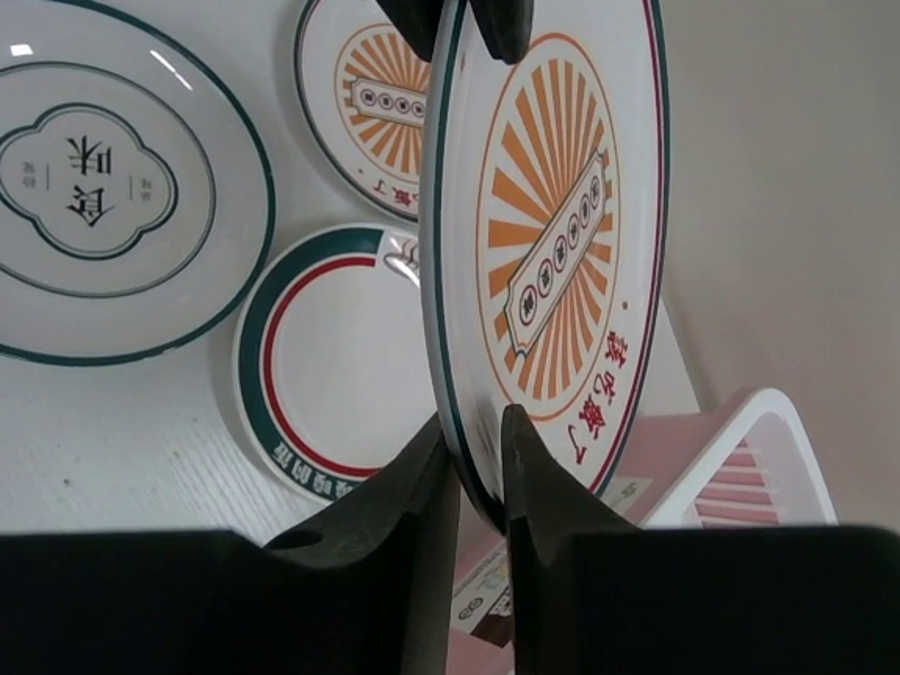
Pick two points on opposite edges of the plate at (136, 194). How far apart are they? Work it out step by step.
Physical size ≈ 17.7 cm
Opposite edges: (136, 19), (136, 357)
Apparent size = 357 - 19 = 338 px
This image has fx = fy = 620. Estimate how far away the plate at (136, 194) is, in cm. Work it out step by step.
Depth = focal length × physical size / apparent size = 620 × 17.7 / 338 = 32.5 cm
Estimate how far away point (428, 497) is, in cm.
9.2
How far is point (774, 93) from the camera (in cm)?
46.4
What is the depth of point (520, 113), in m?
0.157
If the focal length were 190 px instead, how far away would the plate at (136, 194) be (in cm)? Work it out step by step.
Depth = focal length × physical size / apparent size = 190 × 17.7 / 338 = 9.9 cm
